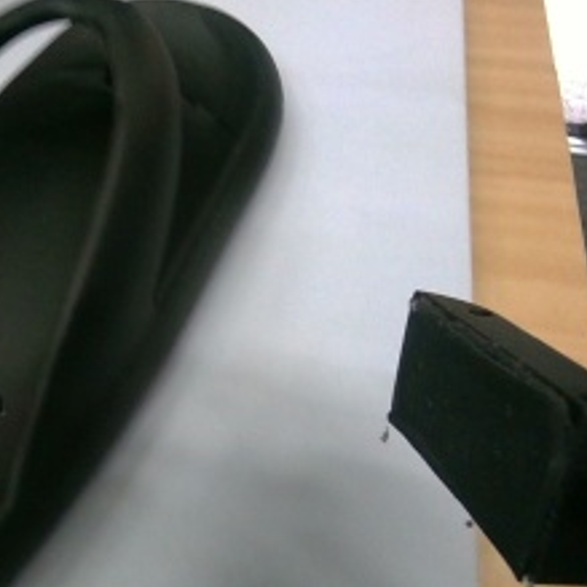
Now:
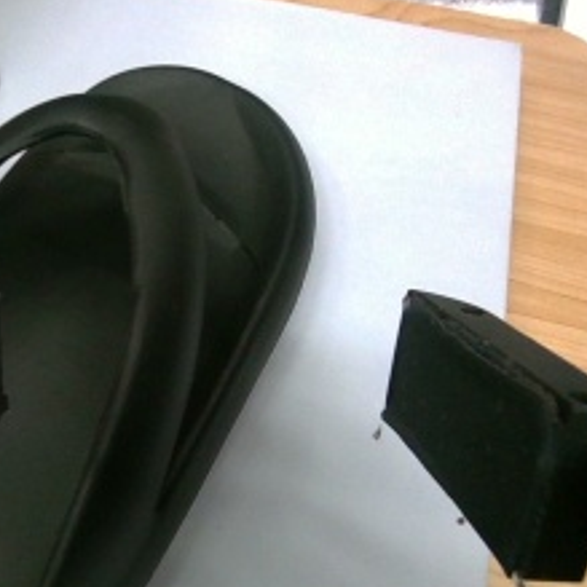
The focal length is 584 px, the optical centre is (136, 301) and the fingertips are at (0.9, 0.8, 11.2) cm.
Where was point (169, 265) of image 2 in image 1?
[148, 118]
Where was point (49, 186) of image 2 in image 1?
[42, 99]
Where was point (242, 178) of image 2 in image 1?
[214, 71]
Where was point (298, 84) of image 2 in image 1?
[257, 9]
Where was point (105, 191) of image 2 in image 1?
[93, 99]
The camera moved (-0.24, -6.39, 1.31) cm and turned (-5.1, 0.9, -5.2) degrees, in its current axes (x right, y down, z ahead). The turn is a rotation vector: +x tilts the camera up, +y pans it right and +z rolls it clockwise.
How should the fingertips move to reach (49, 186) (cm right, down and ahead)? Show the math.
In image 1: (42, 99)
Lens distortion: small
Corrected for the turn = (42, 99) rotated by (5.1, -0.9, 5.2) degrees = (51, 30)
Shift in y = 30 - 186 = -156 px
Pixels from centre = 30 - 301 = -271 px
Depth = (focal length * move down - pixels from centre * move ahead) / shift = (584 * (-6.39) - (-271) * 1.31) / (-156) = (-3731.76 - (-355.01)) / (-156) = -3376.75 / (-156) = 21.6 cm
Right of the camera = (x - centre x) * depth / focal length = (49 - 136) * 21.6 / 584 = -3.2 cm
Down from the camera = (y - centre y) * depth / focal length = (186 - 301) * 21.6 / 584 = -4.3 cm
Offset = (right, down, depth) - fingertips = (-3.2, -4.3, 21.6) - (0.9, 0.8, 11.2) = (-4.1, -5.1, 10.4) cm
Would closing now pinch that exact spot? no
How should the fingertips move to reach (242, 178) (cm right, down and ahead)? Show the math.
In image 1: (214, 71)
Lens distortion: small
Corrected for the turn = (214, 71) rotated by (5.1, -0.9, 5.2) degrees = (231, 17)
Shift in y = 17 - 178 = -161 px
Pixels from centre = 17 - 301 = -284 px
Depth = (focal length * move down - pixels from centre * move ahead) / shift = (584 * (-6.39) - (-284) * 1.31) / (-161) = (-3731.76 - (-372.04)) / (-161) = -3359.72 / (-161) = 20.9 cm
Right of the camera = (x - centre x) * depth / focal length = (242 - 136) * 20.9 / 584 = 3.8 cm
Down from the camera = (y - centre y) * depth / focal length = (178 - 301) * 20.9 / 584 = -4.4 cm
Offset = (right, down, depth) - fingertips = (3.8, -4.4, 20.9) - (0.9, 0.8, 11.2) = (2.9, -5.2, 9.7) cm
Would closing now pinch that exact spot? no
